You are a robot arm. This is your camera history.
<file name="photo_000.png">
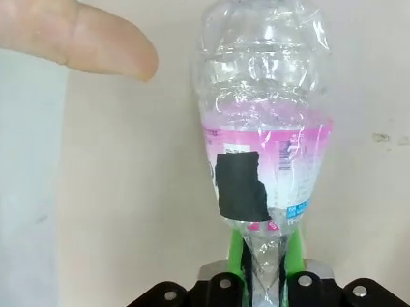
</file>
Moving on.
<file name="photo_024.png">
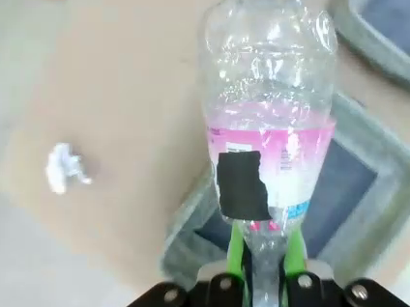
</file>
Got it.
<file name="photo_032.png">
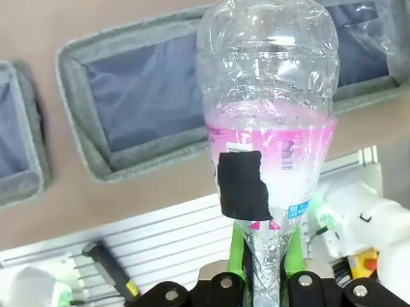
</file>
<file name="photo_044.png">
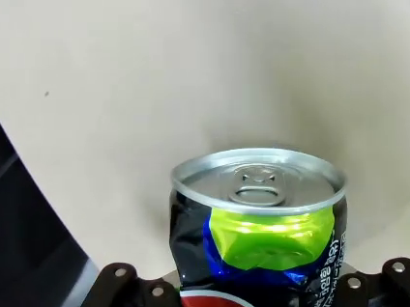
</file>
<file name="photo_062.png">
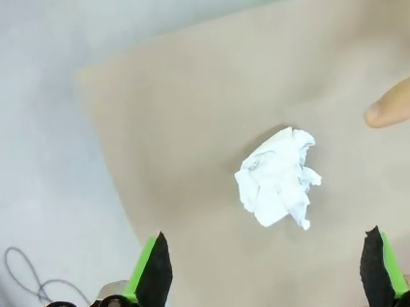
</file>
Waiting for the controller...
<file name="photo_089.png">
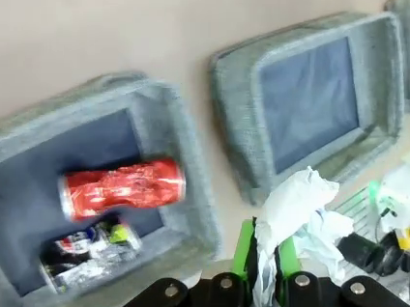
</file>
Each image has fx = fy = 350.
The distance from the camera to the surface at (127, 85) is 30.1 centimetres.
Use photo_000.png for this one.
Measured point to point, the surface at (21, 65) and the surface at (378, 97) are 123.8 centimetres apart.
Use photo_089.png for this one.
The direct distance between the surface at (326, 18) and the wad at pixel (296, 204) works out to 41.7 centimetres.
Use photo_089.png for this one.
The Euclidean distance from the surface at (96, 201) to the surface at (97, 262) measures 8.0 centimetres.
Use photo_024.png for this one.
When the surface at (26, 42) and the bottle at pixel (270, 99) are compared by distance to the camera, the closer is the bottle at pixel (270, 99).
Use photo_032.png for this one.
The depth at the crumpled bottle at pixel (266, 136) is 10.6 centimetres.
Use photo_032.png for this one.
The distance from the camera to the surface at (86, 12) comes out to 53.8 centimetres.
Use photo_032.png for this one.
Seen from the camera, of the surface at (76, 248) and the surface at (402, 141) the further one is the surface at (402, 141).
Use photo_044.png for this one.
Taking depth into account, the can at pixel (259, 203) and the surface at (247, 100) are 5.1 centimetres apart.
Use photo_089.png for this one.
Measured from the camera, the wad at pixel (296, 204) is 13.0 centimetres away.
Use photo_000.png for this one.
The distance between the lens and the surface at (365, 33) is 15.3 centimetres.
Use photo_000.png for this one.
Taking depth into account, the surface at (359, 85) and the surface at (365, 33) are 2.7 centimetres apart.
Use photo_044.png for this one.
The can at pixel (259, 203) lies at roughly 9.5 centimetres from the camera.
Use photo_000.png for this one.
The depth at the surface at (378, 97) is 16.0 centimetres.
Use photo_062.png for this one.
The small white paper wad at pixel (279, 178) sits 20.8 centimetres from the camera.
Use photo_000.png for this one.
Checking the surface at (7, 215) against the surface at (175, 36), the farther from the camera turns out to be the surface at (7, 215).
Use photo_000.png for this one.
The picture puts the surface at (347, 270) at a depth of 18.8 centimetres.
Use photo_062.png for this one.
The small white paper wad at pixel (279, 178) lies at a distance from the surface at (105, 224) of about 113.0 centimetres.
